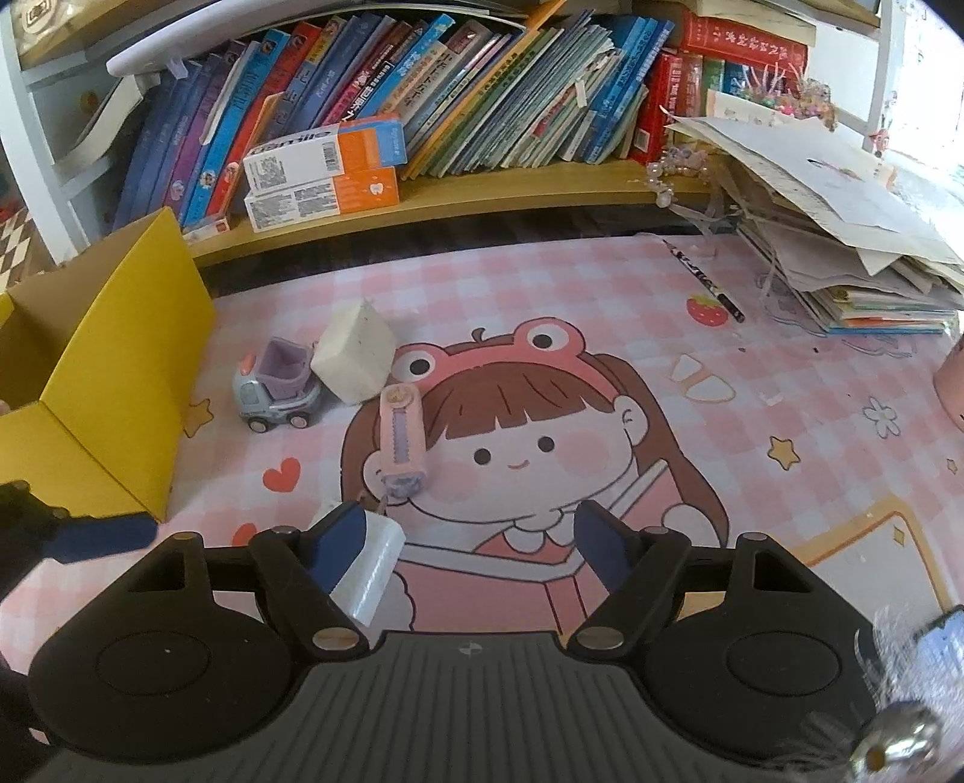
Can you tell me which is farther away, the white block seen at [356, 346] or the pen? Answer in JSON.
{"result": "pen"}
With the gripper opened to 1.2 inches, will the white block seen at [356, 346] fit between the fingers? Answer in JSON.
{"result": false}
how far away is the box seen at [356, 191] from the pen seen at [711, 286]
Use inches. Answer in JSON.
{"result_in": 12.8}
